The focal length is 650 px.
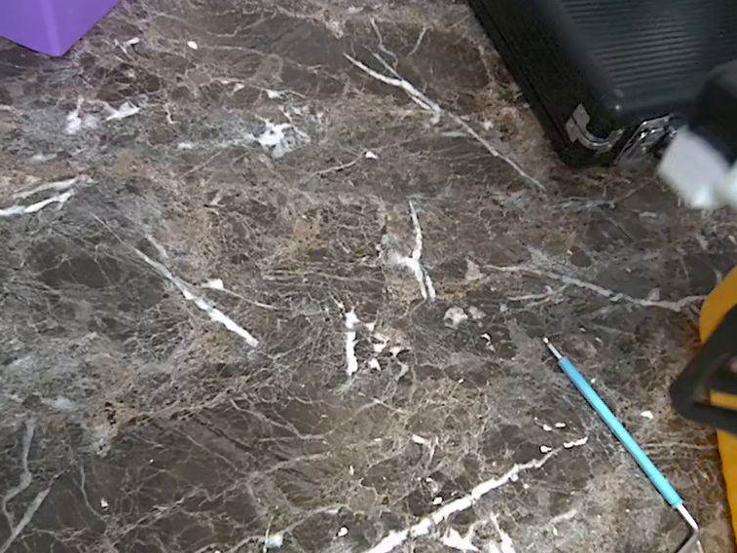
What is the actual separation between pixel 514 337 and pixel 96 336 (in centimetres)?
23.7

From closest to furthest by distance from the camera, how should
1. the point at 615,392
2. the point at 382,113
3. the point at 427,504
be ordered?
1. the point at 427,504
2. the point at 615,392
3. the point at 382,113

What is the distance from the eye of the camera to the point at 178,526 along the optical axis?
30.8cm

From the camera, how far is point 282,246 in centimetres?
40.2

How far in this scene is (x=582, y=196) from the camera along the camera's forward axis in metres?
0.480

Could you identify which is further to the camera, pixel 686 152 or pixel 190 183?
pixel 190 183

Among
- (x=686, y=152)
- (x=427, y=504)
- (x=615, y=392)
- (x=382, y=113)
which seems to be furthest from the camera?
(x=382, y=113)

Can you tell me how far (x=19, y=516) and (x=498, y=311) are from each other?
27.8 centimetres

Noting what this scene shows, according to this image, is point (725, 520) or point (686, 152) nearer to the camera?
point (686, 152)

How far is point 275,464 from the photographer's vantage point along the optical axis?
1.089 ft

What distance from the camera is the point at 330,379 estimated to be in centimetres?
36.4

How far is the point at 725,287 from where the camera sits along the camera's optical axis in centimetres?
42.1

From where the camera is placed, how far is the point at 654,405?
1.312 feet

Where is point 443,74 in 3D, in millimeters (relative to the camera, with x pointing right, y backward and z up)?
(58, -513, 137)

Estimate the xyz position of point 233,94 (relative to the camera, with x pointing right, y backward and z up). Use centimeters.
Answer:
(-8.6, -45.6, 10.6)

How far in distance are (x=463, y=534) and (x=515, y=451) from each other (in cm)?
5.8

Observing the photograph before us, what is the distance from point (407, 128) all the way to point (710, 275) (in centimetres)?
24.2

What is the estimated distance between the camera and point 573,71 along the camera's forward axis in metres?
0.468

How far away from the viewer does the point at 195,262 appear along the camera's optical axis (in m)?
0.385

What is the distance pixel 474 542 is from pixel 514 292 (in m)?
0.157

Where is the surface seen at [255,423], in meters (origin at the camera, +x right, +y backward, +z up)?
(-0.059, -0.342, -0.074)

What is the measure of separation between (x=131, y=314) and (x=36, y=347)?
4.7 cm

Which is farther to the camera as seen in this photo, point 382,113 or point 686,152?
point 382,113
